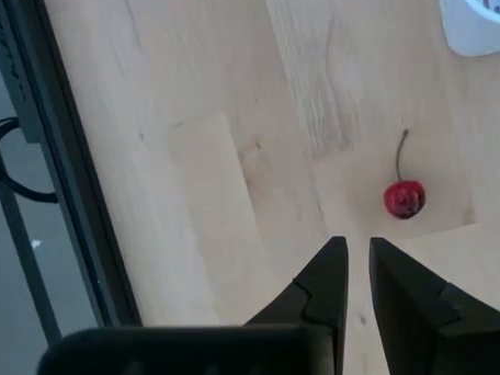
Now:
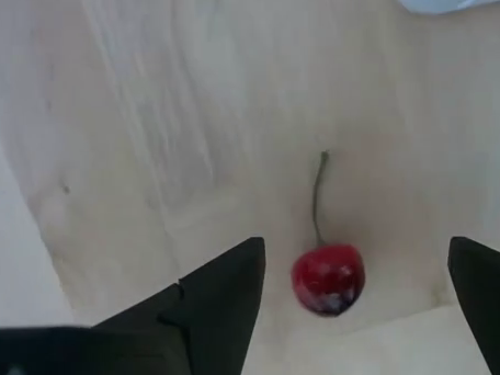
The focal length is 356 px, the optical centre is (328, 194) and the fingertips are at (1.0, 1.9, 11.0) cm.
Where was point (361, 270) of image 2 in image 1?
[423, 194]
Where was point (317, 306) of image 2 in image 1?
[396, 211]
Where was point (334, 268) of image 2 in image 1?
[408, 192]
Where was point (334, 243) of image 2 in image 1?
[407, 182]
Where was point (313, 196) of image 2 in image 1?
[397, 154]
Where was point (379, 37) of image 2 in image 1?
[439, 68]
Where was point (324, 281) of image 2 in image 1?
[402, 198]
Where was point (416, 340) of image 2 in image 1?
[453, 243]
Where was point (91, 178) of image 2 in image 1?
[273, 140]
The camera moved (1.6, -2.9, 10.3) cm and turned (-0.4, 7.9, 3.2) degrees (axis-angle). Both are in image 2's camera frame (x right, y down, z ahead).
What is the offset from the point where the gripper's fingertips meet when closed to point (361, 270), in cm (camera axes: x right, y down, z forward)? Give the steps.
In image 1: (423, 194)
Lens distortion: small
Corrected for the turn = (423, 194) rotated by (0.4, -7.9, -3.2) degrees = (372, 188)
Parallax in y = 188 - 270 = -82 px
Pixels from centre = 188 - 194 = -6 px
Depth = (focal length * move down - pixels from centre * move ahead) / parallax = (356 * (-2.9) - (-6) * 10.3) / (-82) = (-1032.4 - (-61.8)) / (-82) = -970.6 / (-82) = 11.8 cm
Right of the camera = (x - centre x) * depth / focal length = (361 - 328) * 11.8 / 356 = 1.1 cm
Down from the camera = (y - centre y) * depth / focal length = (270 - 194) * 11.8 / 356 = 2.5 cm
From the fingertips = (right, down, depth) - fingertips = (1.1, 2.5, 11.8) - (1.0, 1.9, 11.0) = (0.1, 0.6, 0.8) cm
Is that point where the fingertips would close? maybe
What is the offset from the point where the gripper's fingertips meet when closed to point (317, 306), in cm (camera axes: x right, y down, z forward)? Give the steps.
In image 1: (396, 211)
Lens distortion: small
Corrected for the turn = (396, 211) rotated by (0.4, -7.9, -3.2) degrees = (347, 206)
Parallax in y = 206 - 306 = -100 px
Pixels from centre = 206 - 194 = 12 px
Depth = (focal length * move down - pixels from centre * move ahead) / parallax = (356 * (-2.9) - 12 * 10.3) / (-100) = (-1032.4 - 123.6) / (-100) = -1156 / (-100) = 11.6 cm
Right of the camera = (x - centre x) * depth / focal length = (317 - 328) * 11.6 / 356 = -0.4 cm
Down from the camera = (y - centre y) * depth / focal length = (306 - 194) * 11.6 / 356 = 3.6 cm
From the fingertips = (right, down, depth) - fingertips = (-0.4, 3.6, 11.6) - (1.0, 1.9, 11.0) = (-1.4, 1.7, 0.6) cm
Is that point where the fingertips would close? no
